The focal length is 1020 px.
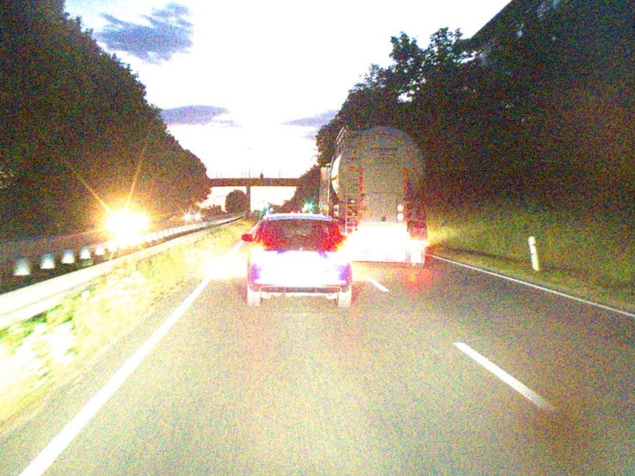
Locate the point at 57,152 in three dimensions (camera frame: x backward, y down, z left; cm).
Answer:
(-6866, -553, 1773)

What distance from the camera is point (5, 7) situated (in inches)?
2245

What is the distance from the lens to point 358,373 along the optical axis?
32.3 ft

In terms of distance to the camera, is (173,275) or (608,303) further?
(173,275)

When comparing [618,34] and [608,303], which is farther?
[618,34]

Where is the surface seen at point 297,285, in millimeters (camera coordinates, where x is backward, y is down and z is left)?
(-14909, 663, 306)

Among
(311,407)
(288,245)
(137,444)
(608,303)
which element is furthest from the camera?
(608,303)

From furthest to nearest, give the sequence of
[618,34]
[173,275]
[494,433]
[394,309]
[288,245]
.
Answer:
[618,34], [173,275], [394,309], [288,245], [494,433]

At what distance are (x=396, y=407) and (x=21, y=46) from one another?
52.2 meters

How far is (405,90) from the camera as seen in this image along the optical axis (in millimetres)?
63786

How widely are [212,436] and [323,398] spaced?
1618mm

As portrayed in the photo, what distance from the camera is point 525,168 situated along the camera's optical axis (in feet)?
228

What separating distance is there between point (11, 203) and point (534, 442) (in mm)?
63738

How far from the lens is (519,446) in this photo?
677cm

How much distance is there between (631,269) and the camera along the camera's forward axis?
24551 millimetres

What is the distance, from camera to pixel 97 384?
8973mm

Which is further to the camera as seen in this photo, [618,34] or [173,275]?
[618,34]

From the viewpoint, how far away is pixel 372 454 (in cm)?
662

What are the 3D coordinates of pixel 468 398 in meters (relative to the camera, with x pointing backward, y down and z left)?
(-8.54, 1.28, -1.25)

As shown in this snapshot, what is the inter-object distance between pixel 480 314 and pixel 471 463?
9.17m

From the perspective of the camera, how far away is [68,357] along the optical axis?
913 centimetres

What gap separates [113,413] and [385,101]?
194 ft

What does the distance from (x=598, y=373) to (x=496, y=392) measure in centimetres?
166
